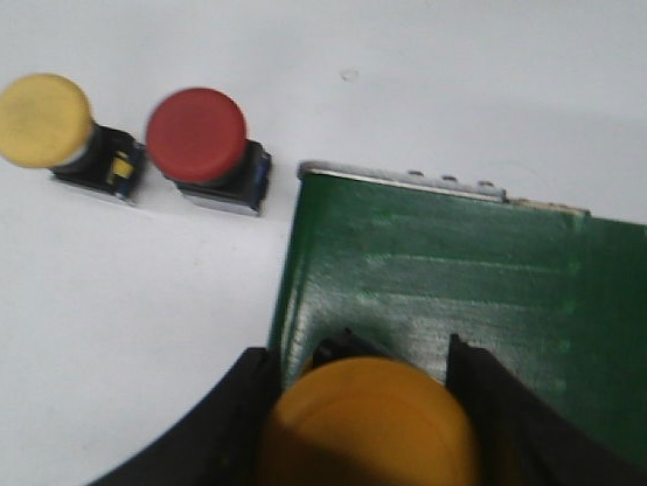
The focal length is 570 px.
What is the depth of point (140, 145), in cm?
27.4
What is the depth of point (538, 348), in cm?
21.0
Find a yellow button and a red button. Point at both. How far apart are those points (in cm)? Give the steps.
Yellow button: pixel (40, 119), depth ≈ 21.5 cm
Red button: pixel (195, 137), depth ≈ 21.5 cm
Offset in the image plane ≈ 5.8 cm
Depth offset = 21.5 - 21.5 = 0.0 cm
Straight-line distance = √(offset in the image plane² + depth offset²) = √(5.8² + 0.0²) = 5.8 cm
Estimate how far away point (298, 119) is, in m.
0.295
